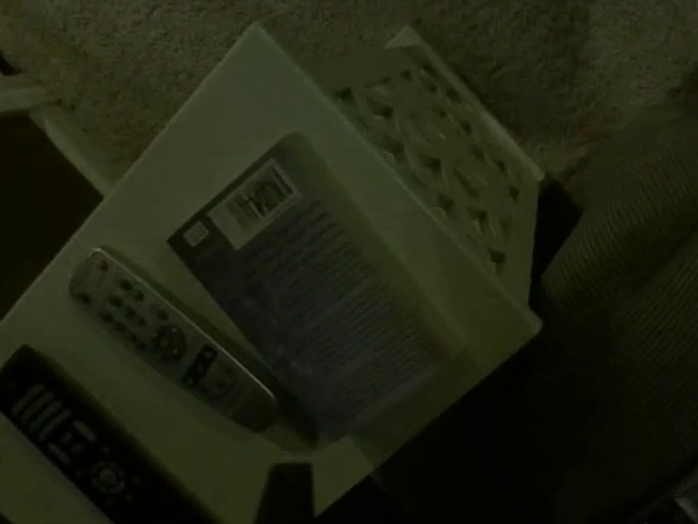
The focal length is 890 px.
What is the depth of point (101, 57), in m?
1.301
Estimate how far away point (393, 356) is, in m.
0.564
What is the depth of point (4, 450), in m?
0.658
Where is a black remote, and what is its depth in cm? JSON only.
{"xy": [78, 438], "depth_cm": 62.5}
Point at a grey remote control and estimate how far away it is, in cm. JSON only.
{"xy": [154, 329], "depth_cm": 59.0}
